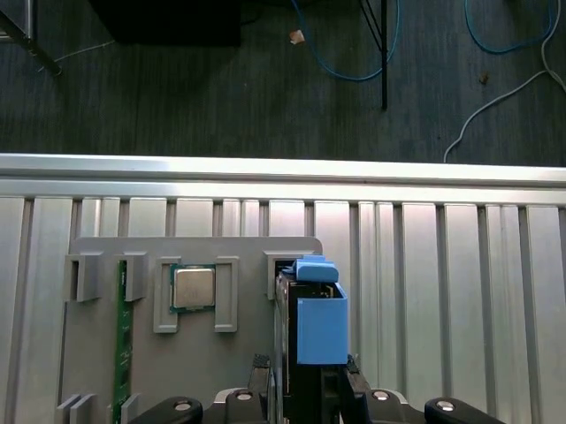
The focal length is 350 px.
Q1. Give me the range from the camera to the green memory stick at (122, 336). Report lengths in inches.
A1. Approx. 10.2 in.

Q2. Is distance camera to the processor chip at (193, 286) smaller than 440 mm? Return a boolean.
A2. True

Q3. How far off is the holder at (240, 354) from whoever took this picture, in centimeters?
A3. Approx. 28.2 cm.

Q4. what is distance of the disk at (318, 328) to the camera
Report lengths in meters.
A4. Approx. 0.130 m.

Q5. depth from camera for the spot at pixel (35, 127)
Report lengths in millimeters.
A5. Approx. 1081 mm.

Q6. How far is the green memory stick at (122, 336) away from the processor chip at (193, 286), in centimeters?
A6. Approx. 6.2 cm.

